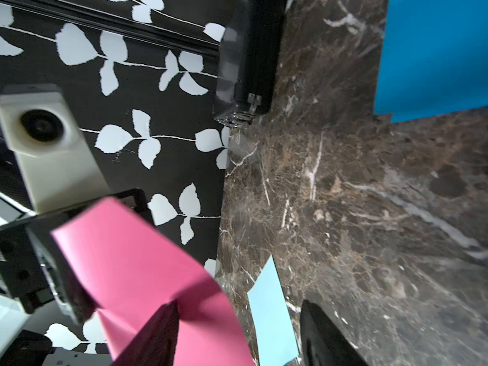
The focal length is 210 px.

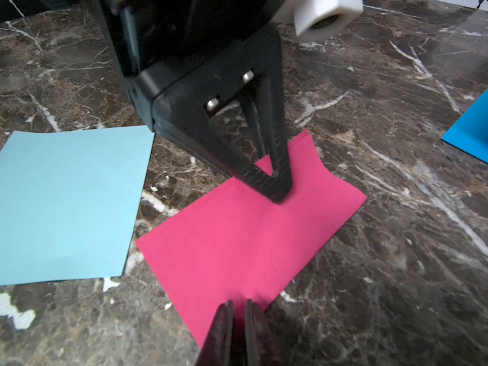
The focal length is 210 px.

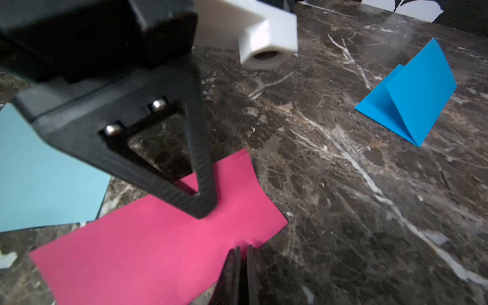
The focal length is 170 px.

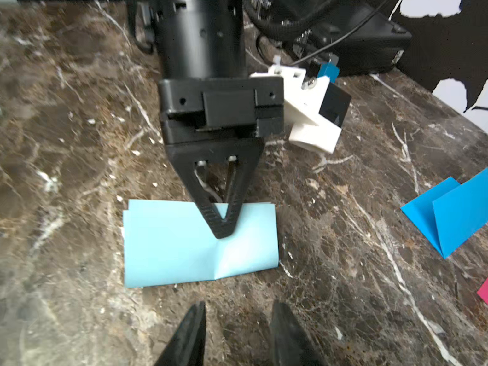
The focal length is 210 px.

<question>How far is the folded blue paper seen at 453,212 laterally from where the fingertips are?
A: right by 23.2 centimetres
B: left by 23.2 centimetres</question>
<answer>A: right by 23.2 centimetres</answer>
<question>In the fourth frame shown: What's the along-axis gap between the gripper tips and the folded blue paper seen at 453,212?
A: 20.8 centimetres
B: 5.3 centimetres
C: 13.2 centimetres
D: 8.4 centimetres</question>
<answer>C: 13.2 centimetres</answer>
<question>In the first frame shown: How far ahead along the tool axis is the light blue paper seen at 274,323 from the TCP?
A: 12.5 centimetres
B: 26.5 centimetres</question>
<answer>A: 12.5 centimetres</answer>
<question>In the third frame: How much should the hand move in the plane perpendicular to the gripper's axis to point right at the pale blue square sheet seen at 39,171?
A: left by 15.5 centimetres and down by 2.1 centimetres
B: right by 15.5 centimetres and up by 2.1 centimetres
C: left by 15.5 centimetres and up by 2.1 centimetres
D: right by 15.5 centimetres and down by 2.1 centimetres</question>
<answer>C: left by 15.5 centimetres and up by 2.1 centimetres</answer>
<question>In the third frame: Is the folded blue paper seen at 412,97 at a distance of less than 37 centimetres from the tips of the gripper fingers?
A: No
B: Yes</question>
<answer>B: Yes</answer>
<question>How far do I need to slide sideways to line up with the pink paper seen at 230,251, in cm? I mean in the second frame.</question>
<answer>left by 0.4 centimetres</answer>
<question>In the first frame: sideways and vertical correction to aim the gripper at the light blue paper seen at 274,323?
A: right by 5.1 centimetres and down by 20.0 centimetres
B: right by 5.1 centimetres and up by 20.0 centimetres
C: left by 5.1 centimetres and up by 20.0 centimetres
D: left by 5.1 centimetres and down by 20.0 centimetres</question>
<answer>A: right by 5.1 centimetres and down by 20.0 centimetres</answer>
